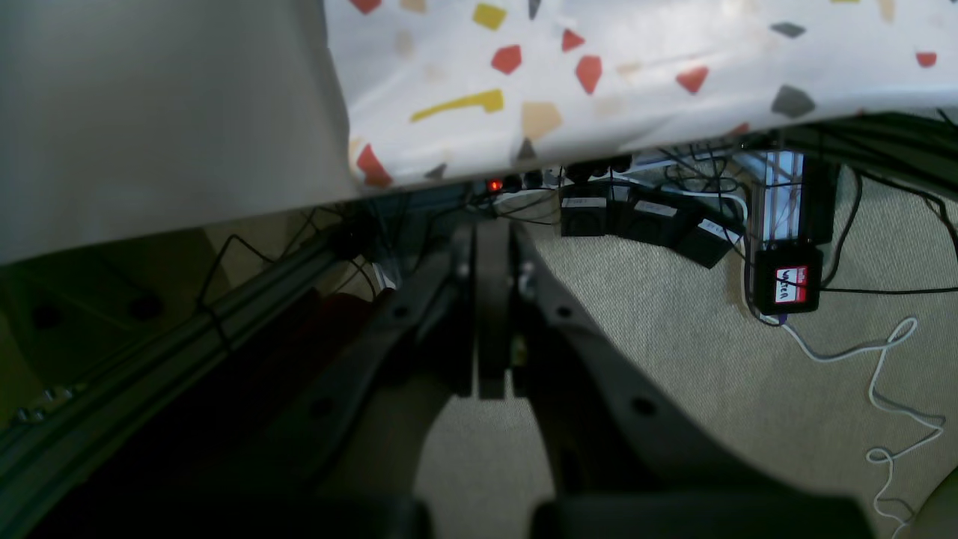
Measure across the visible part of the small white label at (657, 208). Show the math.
Actual size ≈ 7.8 cm
Edge pixels: (636, 204), (675, 212)
Size in pixels = sqrt((675 - 636)^2 + (212 - 204)^2) = 40 px
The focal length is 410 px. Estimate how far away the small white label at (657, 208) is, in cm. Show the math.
Depth = focal length * actual size / size in pixels = 410 * 7.8 / 40 = 80.0 cm
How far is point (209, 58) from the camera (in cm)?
14.7
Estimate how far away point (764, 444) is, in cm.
100.5
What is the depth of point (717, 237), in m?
0.801
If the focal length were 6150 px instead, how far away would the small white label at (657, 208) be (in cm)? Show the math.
Depth = focal length * actual size / size in pixels = 6150 * 7.8 / 40 = 1199.2 cm
